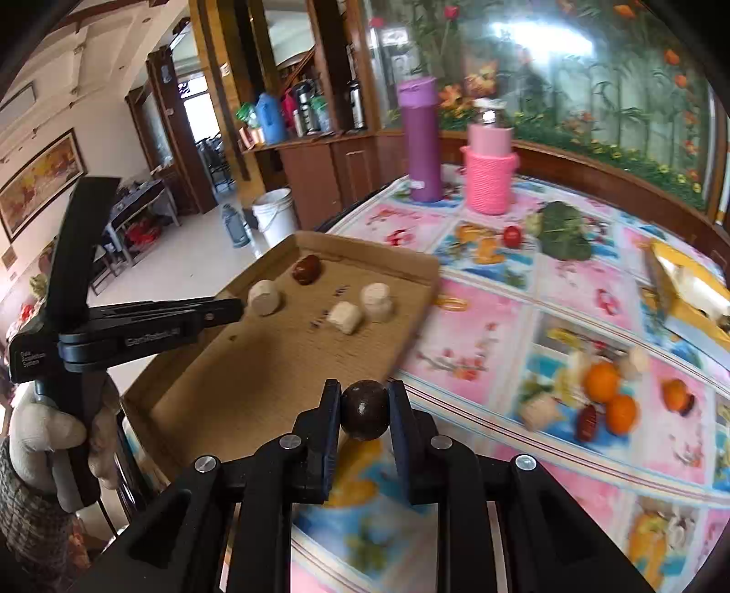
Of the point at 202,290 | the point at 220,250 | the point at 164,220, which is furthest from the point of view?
the point at 164,220

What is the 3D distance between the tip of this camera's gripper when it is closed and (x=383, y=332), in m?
0.133

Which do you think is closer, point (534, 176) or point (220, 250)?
point (534, 176)

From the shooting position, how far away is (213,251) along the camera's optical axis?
217.9 cm

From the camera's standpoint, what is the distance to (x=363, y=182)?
1.443 metres

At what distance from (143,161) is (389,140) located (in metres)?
4.580

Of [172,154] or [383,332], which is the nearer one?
[383,332]

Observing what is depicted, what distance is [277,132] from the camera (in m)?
1.426

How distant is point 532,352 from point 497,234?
20.7 centimetres

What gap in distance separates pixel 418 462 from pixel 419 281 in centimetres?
24.4

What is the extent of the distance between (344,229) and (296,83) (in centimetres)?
186.7

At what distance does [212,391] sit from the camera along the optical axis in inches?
9.28

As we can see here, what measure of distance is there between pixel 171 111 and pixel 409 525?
3.996m

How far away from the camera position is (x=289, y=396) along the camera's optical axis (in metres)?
0.223

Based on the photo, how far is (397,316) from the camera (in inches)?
10.63

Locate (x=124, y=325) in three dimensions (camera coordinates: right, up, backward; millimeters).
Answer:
(-114, -5, -100)

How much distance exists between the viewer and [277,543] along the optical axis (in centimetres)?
4.0

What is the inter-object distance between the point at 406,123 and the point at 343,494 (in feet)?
1.603

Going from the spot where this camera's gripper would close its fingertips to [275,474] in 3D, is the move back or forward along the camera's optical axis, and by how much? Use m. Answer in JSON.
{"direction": "back", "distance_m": 0.069}

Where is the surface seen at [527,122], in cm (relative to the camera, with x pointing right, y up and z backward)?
(73.6, 85.4, -85.5)

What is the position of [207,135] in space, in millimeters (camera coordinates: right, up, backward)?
(-2332, 2720, -3135)

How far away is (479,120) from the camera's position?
0.308 m

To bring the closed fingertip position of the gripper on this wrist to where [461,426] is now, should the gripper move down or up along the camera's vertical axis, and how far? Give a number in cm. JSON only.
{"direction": "down", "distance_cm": 4.6}

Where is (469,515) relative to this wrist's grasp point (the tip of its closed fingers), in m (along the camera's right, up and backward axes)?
(0.022, -0.007, 0.084)

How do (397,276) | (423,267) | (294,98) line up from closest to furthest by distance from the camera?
(423,267) < (397,276) < (294,98)

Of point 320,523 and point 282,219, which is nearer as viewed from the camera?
point 320,523

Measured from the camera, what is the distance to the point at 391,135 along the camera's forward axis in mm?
1199
